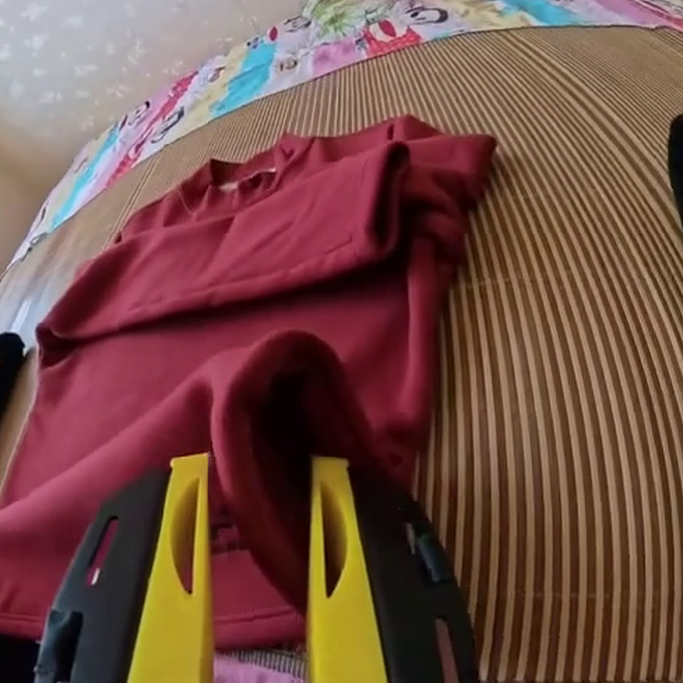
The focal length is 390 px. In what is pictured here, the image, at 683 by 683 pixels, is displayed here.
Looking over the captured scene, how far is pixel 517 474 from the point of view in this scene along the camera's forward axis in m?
0.255

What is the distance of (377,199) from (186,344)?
26.7 cm

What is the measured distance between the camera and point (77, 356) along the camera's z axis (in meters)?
0.546

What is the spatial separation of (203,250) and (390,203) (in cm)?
26.6

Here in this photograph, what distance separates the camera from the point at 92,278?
58.8cm

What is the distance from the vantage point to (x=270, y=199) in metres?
0.475

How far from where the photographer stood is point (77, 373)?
1.709ft

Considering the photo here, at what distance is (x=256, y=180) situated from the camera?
63.9 cm

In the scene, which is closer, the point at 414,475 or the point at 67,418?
the point at 414,475

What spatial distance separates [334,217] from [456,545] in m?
0.311

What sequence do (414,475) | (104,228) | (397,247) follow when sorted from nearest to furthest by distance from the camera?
(414,475) < (397,247) < (104,228)

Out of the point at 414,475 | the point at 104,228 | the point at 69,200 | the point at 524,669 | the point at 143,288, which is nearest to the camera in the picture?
the point at 524,669

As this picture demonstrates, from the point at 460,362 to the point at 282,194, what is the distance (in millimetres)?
282

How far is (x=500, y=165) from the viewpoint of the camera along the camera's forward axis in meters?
0.468

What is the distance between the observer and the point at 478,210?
0.431 m

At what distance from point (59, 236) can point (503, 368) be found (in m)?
1.450

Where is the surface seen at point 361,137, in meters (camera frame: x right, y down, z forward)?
(0.041, -0.310, 0.582)

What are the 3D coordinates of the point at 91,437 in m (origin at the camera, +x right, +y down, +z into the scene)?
(-0.317, 0.107, 0.418)

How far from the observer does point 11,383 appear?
68.5cm

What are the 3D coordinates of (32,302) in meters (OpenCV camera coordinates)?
(-0.860, -0.179, 0.917)

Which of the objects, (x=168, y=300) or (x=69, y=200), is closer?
(x=168, y=300)

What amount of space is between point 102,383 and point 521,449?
508 mm

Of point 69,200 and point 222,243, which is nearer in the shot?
point 222,243
